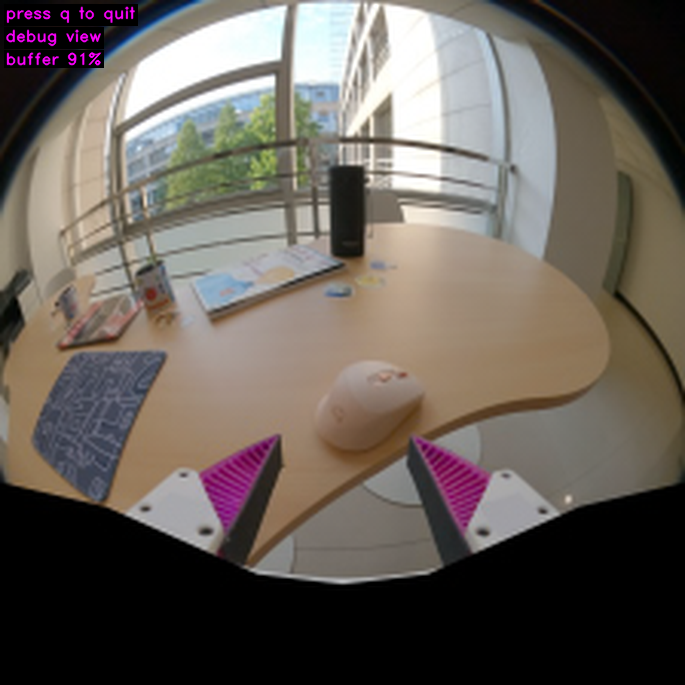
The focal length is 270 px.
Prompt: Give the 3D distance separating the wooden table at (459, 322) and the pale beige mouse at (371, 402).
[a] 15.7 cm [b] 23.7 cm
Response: [b]

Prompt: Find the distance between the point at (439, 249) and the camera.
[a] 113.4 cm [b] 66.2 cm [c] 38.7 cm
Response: [b]

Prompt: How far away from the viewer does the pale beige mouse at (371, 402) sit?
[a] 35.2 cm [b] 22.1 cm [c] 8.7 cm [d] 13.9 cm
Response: [b]

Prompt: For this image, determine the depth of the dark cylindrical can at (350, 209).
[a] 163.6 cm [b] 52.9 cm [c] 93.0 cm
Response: [b]

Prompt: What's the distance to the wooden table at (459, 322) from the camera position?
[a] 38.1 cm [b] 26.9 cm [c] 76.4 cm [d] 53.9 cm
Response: [a]

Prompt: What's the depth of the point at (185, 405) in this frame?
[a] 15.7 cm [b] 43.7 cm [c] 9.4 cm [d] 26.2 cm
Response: [d]

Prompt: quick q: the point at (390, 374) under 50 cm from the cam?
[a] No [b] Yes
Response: [b]

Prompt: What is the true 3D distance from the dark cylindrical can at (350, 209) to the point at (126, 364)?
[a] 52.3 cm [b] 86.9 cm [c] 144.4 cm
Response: [a]

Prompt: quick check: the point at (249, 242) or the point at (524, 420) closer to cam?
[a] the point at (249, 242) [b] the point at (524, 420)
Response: [b]

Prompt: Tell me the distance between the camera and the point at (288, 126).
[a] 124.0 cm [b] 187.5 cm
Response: [a]

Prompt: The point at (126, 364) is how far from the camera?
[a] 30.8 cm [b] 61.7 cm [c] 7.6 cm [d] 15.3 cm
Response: [a]

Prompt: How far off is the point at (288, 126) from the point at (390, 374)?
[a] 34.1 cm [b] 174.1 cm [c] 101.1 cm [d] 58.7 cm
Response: [b]

